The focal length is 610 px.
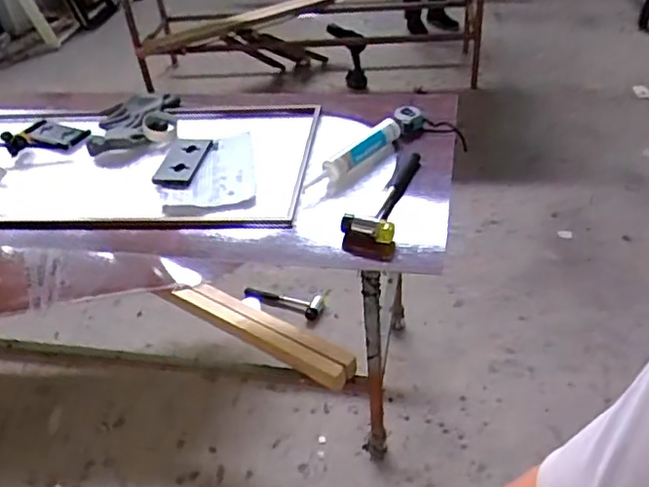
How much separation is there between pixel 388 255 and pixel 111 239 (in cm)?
57.3

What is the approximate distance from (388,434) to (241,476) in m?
0.421

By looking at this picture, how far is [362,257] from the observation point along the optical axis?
115.0cm

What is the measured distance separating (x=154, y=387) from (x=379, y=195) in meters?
1.064

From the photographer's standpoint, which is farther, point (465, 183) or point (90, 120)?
point (465, 183)

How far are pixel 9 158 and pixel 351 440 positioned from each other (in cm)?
116.6

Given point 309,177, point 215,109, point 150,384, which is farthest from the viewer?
point 150,384

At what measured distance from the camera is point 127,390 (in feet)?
6.663

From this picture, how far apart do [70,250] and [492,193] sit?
5.330 ft

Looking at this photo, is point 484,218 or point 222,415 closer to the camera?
point 222,415

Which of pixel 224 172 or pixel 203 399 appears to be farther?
pixel 203 399

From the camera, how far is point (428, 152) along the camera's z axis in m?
1.362

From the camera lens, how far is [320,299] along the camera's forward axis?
2.143 metres

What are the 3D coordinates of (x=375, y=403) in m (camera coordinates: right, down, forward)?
(0.130, 0.407, 1.555)

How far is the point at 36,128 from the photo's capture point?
5.284ft

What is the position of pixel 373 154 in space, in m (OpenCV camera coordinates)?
(0.109, -0.198, 1.358)

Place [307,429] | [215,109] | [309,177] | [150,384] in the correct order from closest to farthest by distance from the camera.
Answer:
1. [309,177]
2. [215,109]
3. [307,429]
4. [150,384]

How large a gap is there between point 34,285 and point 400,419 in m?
1.035

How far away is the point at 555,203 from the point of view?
7.849 feet

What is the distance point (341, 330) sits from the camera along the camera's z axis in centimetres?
204.4

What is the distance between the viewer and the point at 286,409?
6.012 ft

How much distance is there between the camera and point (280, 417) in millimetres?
1809

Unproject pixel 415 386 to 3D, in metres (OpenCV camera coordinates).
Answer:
(0.272, 0.425, 1.827)
